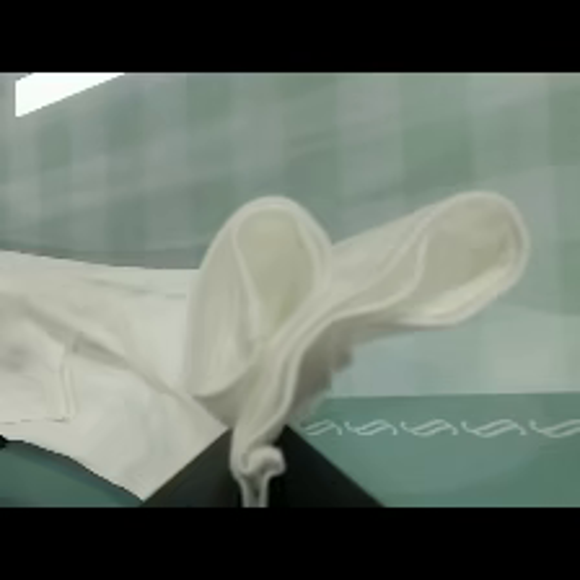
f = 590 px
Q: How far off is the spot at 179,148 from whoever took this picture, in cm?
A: Somewhere near 43.0 cm.
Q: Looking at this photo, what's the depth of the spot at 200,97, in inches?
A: 16.6 in, roughly.
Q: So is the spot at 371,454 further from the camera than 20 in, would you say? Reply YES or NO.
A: NO
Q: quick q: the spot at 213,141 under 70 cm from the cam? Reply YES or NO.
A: YES
